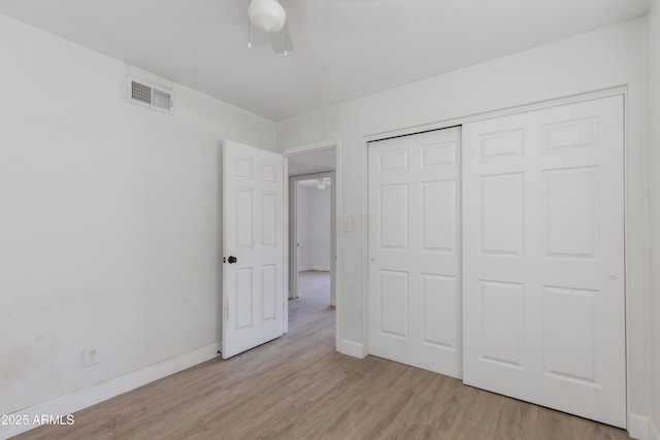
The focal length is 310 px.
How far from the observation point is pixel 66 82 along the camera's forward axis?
212cm

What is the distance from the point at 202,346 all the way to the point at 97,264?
1.21 metres

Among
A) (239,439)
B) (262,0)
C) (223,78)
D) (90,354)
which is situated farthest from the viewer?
(223,78)

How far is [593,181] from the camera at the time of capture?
6.58 feet

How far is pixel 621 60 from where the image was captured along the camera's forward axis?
1917 mm

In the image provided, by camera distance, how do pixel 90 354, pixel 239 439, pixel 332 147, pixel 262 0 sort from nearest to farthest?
1. pixel 262 0
2. pixel 239 439
3. pixel 90 354
4. pixel 332 147

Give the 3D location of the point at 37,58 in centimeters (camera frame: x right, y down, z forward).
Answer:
(-189, -105, 200)

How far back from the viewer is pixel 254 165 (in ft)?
10.6

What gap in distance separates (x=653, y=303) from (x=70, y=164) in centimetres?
374

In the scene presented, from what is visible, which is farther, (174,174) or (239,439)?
(174,174)

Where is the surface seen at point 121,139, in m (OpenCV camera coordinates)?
(-1.61, -0.62, 2.39)

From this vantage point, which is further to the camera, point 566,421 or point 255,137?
point 255,137

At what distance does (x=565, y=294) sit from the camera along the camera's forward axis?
2088 millimetres

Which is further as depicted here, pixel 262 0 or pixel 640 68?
pixel 640 68

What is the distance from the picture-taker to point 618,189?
76.0 inches

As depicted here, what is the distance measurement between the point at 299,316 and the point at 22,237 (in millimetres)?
3132

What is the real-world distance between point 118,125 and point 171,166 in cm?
49

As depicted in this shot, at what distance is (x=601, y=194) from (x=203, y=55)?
2.90 metres

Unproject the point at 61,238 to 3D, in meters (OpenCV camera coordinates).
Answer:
(-1.80, 0.12, 2.08)

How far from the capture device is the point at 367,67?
245cm

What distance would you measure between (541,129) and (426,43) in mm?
1008

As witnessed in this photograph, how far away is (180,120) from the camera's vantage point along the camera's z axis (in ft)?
9.15

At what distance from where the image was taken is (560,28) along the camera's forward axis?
1.96 metres
